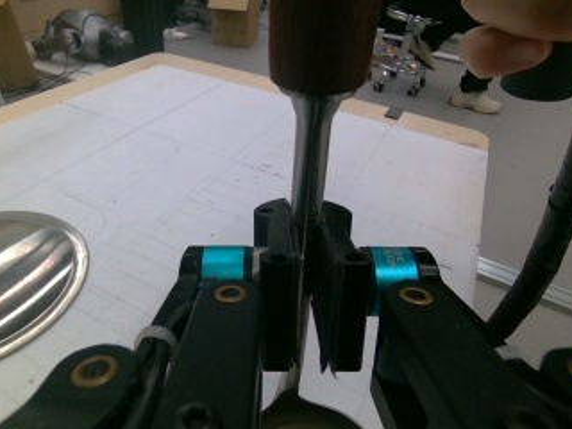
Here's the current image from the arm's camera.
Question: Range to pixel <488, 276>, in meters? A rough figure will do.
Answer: 1.27m.

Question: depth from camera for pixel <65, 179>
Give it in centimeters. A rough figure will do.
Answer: 35cm.

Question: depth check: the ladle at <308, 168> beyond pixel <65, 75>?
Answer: No.

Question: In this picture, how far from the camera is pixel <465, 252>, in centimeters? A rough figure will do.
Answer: 33cm.

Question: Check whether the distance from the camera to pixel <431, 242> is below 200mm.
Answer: No.

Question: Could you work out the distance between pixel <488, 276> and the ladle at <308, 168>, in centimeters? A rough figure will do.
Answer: 135cm.

